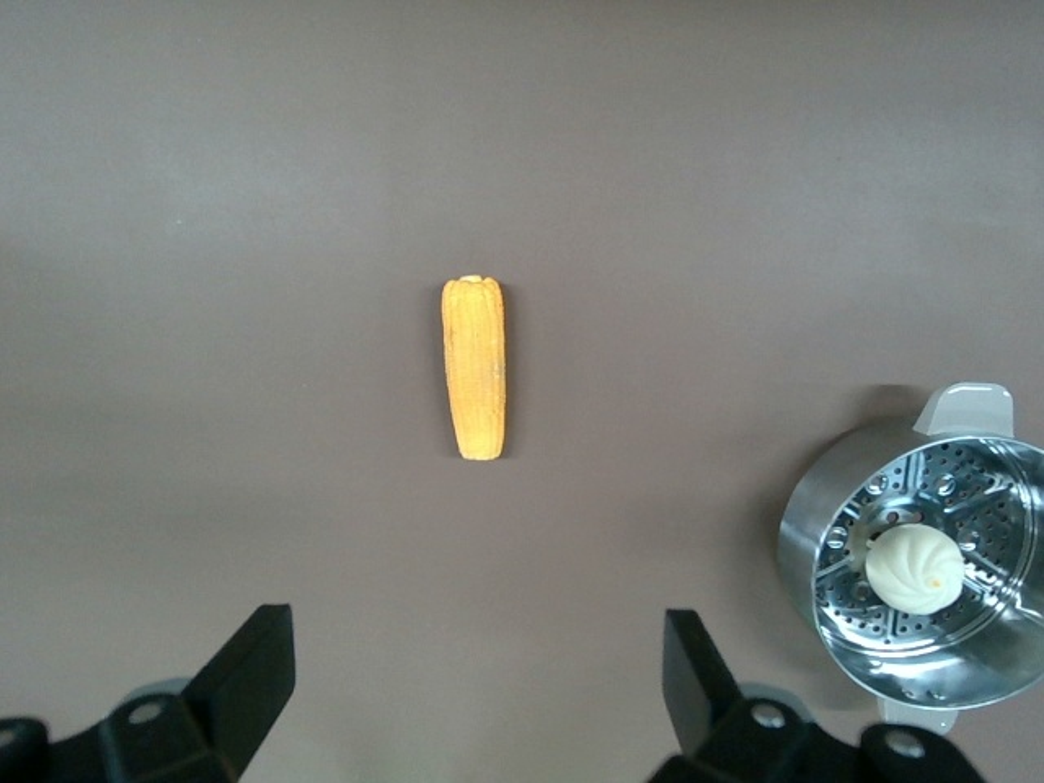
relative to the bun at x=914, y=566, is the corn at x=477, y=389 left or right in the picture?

left

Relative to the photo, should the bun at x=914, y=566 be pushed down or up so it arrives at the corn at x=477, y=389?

up

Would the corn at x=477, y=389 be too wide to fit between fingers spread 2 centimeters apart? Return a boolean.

True

